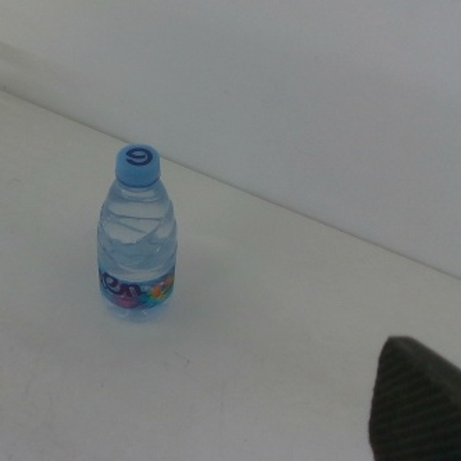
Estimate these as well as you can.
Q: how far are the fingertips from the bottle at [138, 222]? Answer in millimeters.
348
